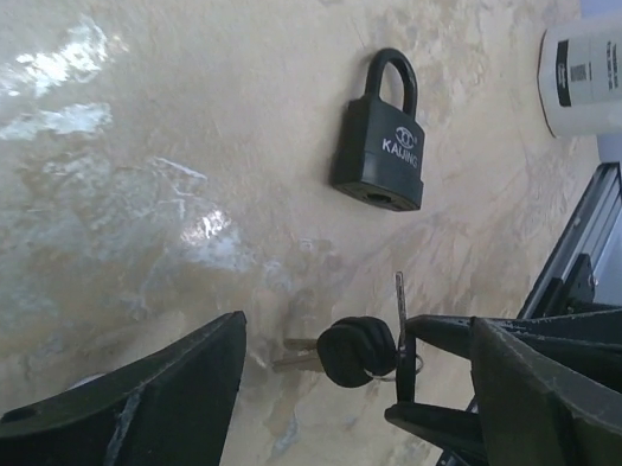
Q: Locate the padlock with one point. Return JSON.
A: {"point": [379, 154]}
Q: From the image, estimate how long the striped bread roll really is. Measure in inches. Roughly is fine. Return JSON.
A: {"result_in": null}
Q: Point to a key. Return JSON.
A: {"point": [356, 352]}
